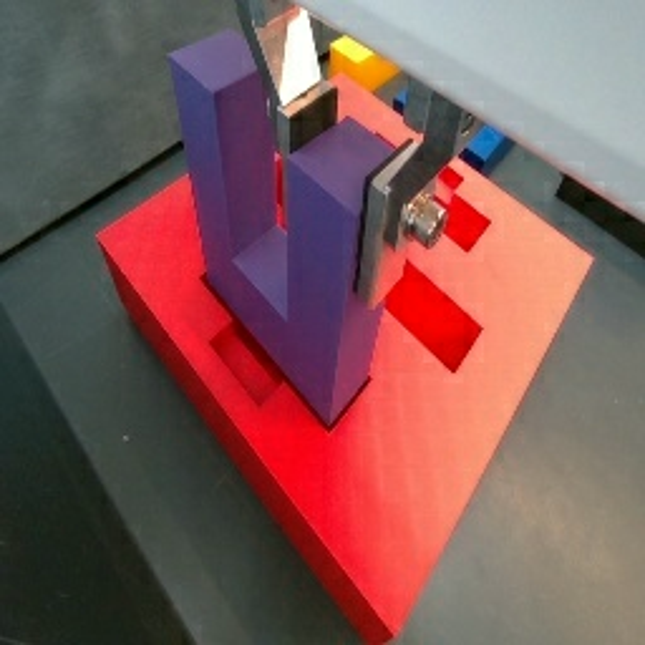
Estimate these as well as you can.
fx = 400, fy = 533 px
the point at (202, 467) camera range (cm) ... 23.2
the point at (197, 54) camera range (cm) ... 16.4
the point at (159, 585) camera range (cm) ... 20.2
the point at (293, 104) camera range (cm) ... 13.1
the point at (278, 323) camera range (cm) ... 19.2
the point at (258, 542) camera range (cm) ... 21.6
